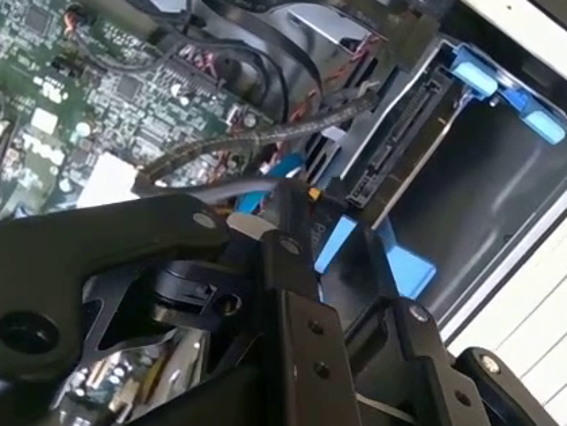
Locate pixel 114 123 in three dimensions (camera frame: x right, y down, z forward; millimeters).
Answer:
(-104, -54, 337)

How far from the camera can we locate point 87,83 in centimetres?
32.8

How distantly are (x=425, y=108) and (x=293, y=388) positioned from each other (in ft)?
0.482

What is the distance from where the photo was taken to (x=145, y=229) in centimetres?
10.4

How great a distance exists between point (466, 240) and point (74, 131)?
0.796 feet

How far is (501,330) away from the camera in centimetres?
40.5

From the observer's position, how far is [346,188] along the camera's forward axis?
0.214 meters

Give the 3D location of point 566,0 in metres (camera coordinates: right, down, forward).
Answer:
(0.086, -0.064, 0.163)

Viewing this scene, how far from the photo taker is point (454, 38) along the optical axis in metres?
0.186

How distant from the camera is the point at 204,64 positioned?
12.46 inches

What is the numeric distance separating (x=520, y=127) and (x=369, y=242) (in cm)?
13.3

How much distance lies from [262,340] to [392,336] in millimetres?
38

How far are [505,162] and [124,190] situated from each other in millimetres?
228

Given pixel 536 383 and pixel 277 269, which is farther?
pixel 536 383

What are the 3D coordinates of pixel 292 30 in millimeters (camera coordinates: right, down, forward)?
(5, -107, 323)

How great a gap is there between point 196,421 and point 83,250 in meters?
0.035

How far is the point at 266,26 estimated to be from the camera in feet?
1.051

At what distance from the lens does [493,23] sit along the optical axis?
0.167 metres

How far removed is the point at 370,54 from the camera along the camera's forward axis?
0.790 ft

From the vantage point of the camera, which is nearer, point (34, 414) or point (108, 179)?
point (34, 414)

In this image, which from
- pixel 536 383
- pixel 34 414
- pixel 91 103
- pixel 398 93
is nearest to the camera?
pixel 34 414

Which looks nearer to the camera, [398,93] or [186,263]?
[186,263]

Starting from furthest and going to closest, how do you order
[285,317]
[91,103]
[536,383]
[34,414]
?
[536,383]
[91,103]
[285,317]
[34,414]
